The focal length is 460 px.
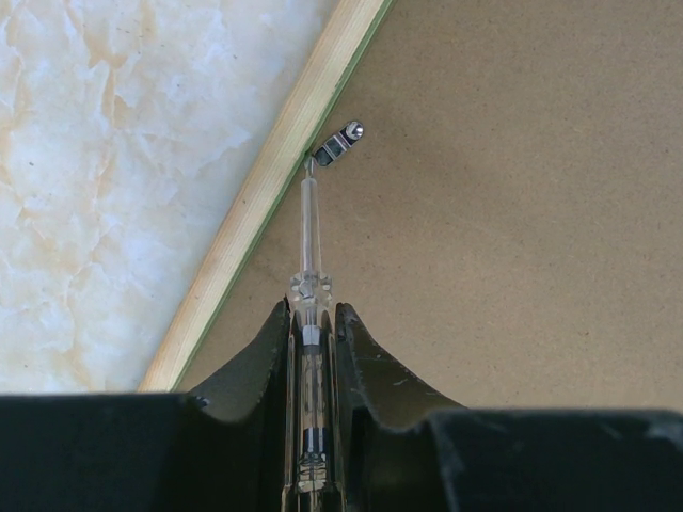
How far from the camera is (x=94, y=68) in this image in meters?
0.201

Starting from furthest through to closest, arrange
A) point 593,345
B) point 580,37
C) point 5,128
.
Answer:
point 5,128 > point 593,345 > point 580,37

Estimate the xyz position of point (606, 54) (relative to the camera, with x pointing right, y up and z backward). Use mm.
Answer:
(89, 68, -158)

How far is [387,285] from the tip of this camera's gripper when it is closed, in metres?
0.054

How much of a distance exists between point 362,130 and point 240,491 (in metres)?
0.148

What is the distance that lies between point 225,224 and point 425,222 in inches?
3.33

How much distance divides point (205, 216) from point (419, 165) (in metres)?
0.101

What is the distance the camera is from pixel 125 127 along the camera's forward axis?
0.677 ft

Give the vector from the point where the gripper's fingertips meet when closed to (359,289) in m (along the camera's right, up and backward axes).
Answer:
(0.015, 0.005, -0.049)

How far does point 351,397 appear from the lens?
0.079 metres

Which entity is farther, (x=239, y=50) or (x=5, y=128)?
(x=5, y=128)

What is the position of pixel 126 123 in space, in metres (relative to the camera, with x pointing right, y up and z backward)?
(-0.099, 0.061, -0.205)

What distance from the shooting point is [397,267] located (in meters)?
0.192

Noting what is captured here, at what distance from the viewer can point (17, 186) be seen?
8.86 inches

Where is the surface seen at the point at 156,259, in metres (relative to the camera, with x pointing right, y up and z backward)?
(-0.092, -0.002, -0.224)

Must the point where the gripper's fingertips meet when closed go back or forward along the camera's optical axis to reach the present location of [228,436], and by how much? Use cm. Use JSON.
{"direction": "back", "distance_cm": 10.6}

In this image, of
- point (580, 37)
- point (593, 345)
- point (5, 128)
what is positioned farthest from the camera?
point (5, 128)

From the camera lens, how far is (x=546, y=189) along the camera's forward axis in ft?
0.568

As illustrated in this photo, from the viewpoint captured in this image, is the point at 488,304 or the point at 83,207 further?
the point at 83,207

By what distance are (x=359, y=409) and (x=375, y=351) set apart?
34mm

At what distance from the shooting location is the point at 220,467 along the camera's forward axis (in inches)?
1.76

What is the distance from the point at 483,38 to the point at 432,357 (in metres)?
0.126

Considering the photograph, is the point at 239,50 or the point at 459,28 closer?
the point at 459,28

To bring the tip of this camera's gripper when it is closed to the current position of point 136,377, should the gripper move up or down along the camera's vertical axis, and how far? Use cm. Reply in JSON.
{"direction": "down", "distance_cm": 4.7}

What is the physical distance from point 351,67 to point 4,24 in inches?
6.50

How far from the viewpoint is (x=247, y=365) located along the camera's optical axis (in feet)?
0.307

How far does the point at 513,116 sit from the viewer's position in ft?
0.552
